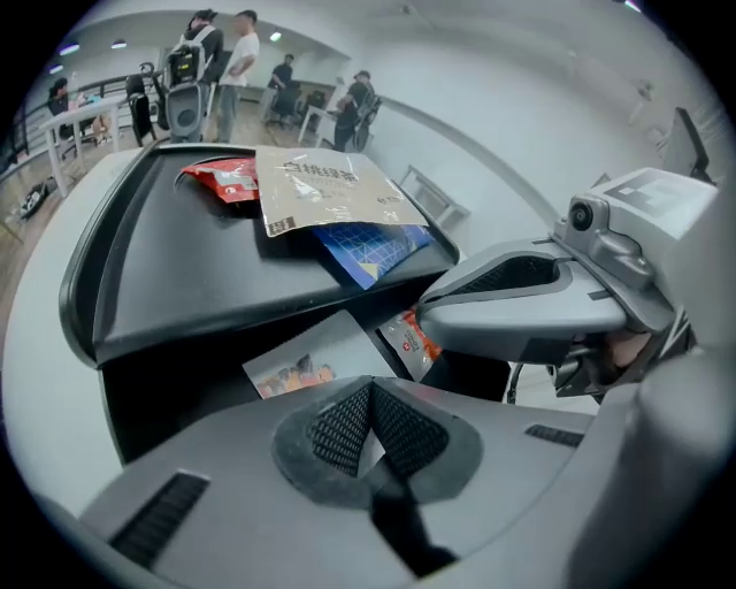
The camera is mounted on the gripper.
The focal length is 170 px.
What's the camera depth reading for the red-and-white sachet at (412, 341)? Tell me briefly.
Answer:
Maybe 15.2 centimetres.
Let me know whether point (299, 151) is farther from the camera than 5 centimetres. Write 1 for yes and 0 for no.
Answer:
1
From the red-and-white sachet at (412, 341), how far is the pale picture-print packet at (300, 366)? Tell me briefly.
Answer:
Around 9.8 centimetres, point to point.
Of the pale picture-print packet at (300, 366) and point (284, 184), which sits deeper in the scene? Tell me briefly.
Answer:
The pale picture-print packet at (300, 366) is the farther one.
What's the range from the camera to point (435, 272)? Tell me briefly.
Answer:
12.8 centimetres from the camera.
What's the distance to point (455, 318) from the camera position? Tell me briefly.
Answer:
Looks like 7.4 centimetres.
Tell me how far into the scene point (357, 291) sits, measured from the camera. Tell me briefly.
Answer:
Point (357, 291) sits about 7.7 centimetres away.
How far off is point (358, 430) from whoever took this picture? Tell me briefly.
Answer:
Approximately 8.5 centimetres.
